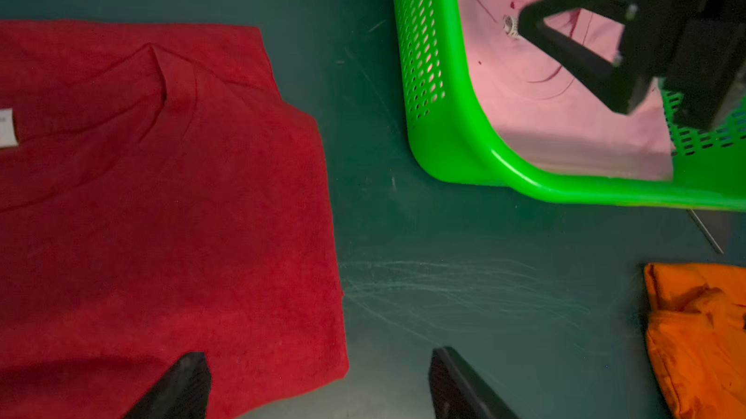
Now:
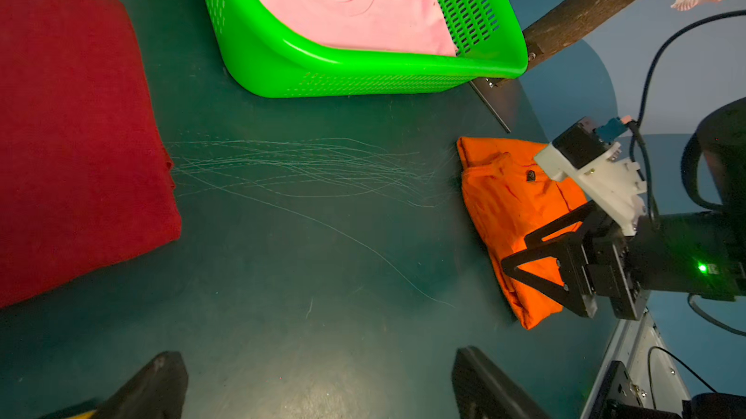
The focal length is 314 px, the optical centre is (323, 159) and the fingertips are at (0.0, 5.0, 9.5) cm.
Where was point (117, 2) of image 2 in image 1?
[313, 121]
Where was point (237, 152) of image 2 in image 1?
[397, 275]
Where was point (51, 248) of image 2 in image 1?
[245, 384]
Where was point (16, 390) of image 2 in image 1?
out of view
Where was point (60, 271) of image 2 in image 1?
[250, 403]
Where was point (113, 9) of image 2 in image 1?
[310, 132]
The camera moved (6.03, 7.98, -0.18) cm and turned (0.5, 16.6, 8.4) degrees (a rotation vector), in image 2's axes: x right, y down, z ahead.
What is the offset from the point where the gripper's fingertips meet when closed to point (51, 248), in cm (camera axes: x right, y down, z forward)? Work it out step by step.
Same point in image 1: (245, 384)
Lens distortion: small
Corrected for the turn = (245, 384) rotated by (-0.5, -16.6, -8.4) degrees = (178, 430)
Shift in y = 430 - 248 = 182 px
Pixels from centre = 430 - 159 = 271 px
Depth = (focal length · move down - pixels from centre · move ahead) / shift = (314 · 7.98 - 271 · (-0.18)) / 182 = (2505.72 - (-48.78)) / 182 = 2554.5 / 182 = 14.0 cm
Right of the camera ≈ -12.2 cm
Down from the camera ≈ 3.7 cm
Offset = (right, down, depth) - fingertips = (-12.2, 3.7, 14.0) - (0.0, 5.0, 9.5) = (-12.2, -1.3, 4.5) cm
If I closed now, would that point be between the fingertips? no
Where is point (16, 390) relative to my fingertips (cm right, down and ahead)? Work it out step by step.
Same point in image 1: out of view, so can't triangulate
Depth ≈ 14.1 cm
Right of the camera ≈ -13.9 cm
Down from the camera ≈ 9.8 cm
Offset = (right, down, depth) - fingertips = (-13.9, 9.8, 14.1) - (0.0, 5.0, 9.5) = (-13.9, 4.8, 4.6) cm
If I closed now, would that point be between the fingertips? no
